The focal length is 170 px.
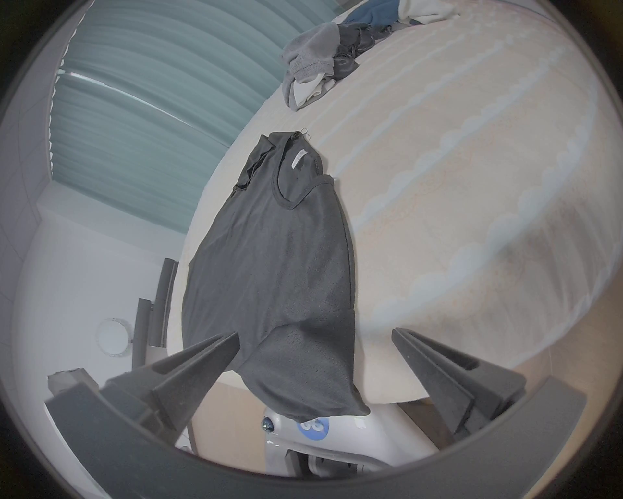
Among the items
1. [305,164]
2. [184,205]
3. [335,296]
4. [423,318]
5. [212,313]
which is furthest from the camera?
[184,205]

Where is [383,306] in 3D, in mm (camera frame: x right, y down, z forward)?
(48, 38, 102)

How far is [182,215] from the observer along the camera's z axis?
6.372 feet

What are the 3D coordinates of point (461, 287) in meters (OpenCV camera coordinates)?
(0.083, 0.021, 0.072)

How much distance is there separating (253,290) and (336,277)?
0.407 feet

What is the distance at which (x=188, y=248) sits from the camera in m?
0.820

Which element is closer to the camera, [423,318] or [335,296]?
[423,318]

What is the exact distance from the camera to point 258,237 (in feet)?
0.776

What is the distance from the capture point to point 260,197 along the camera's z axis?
27.8cm

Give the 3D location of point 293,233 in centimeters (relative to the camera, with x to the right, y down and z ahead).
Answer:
(-1.9, -1.7, 18.0)

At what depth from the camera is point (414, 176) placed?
11.1cm

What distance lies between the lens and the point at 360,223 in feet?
0.441

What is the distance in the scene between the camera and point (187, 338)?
0.382 meters

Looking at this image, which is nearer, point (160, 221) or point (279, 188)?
point (279, 188)

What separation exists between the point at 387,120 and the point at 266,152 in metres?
0.267

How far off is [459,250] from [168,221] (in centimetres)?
285.1

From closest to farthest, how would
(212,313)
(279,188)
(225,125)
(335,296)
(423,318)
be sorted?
(423,318), (335,296), (279,188), (212,313), (225,125)

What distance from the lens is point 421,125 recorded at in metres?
0.115

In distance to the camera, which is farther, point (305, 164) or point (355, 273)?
point (305, 164)

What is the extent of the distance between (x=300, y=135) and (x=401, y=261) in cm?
26.6

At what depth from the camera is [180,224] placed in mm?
2062

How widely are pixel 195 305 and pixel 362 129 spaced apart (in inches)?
20.28

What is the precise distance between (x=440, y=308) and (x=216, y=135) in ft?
6.153
